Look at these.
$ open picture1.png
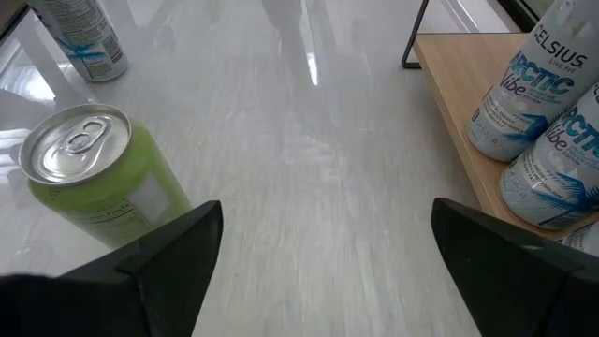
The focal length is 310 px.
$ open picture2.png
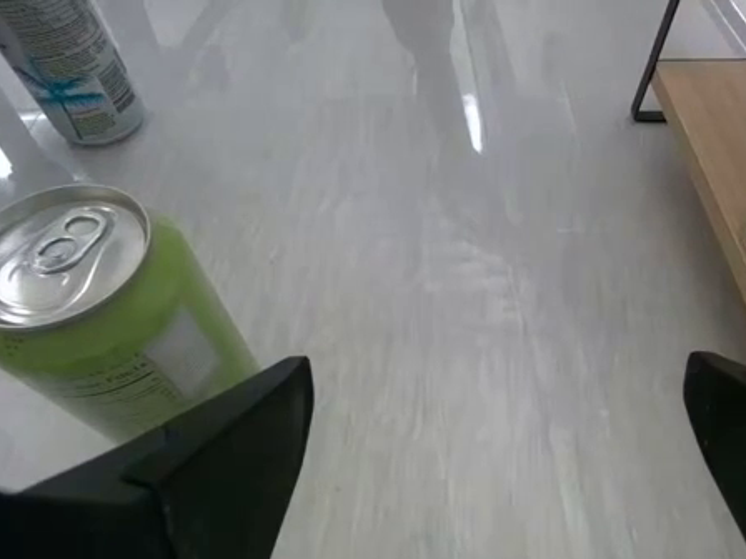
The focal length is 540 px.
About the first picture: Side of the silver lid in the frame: left.
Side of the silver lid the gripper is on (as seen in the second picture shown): right
